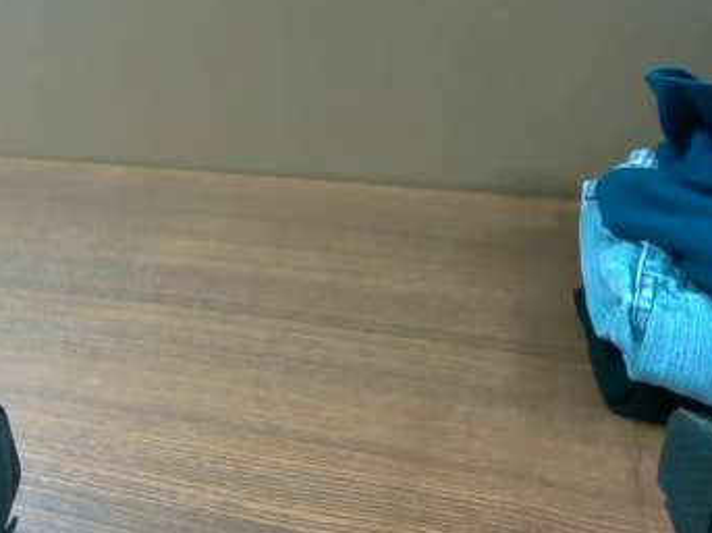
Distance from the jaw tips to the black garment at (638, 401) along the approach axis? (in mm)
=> It's 205 mm.
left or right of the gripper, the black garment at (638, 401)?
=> Right, as far as I can tell.
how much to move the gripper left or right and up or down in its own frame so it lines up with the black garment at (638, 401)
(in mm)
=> Move 148 mm to the right and 174 mm down.
